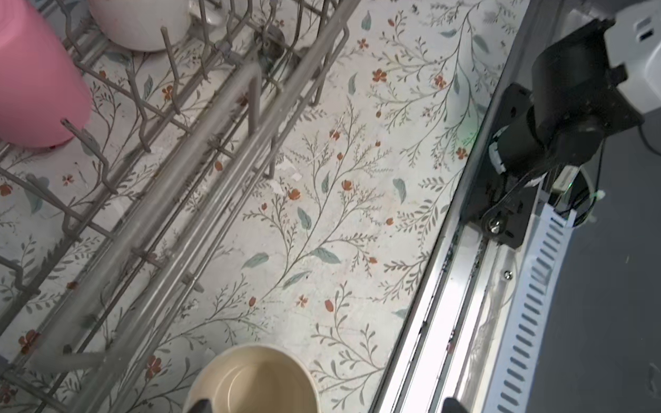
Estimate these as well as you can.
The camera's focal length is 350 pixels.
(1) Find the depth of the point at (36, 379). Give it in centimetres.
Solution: Looking through the camera, the point at (36, 379) is about 26.9 centimetres away.
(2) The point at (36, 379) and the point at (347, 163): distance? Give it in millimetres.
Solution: The distance separating the point at (36, 379) and the point at (347, 163) is roughly 321 millimetres.
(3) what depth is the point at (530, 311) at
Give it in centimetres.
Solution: From where the picture was taken, the point at (530, 311) is about 36.3 centimetres away.
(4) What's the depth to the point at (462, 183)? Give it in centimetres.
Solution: From where the picture was taken, the point at (462, 183) is about 40.3 centimetres away.
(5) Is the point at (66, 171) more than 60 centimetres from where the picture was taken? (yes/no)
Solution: no
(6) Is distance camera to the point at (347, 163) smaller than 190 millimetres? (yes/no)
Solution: no
